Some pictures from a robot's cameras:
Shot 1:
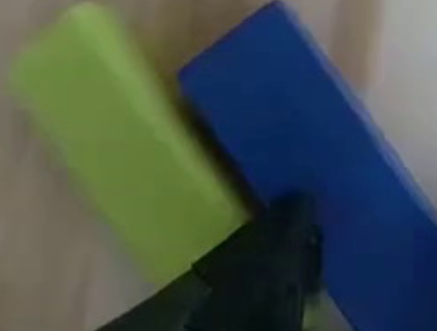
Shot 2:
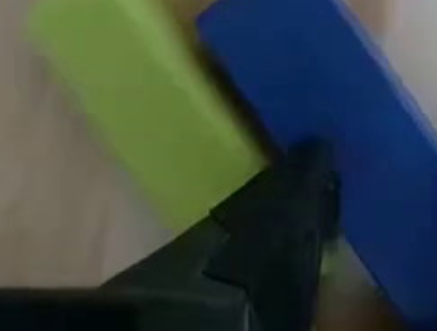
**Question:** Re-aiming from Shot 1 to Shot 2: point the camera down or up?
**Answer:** down

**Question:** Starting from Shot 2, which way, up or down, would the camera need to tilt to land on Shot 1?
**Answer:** up

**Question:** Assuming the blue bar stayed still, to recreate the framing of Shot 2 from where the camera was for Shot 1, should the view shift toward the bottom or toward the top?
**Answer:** toward the bottom

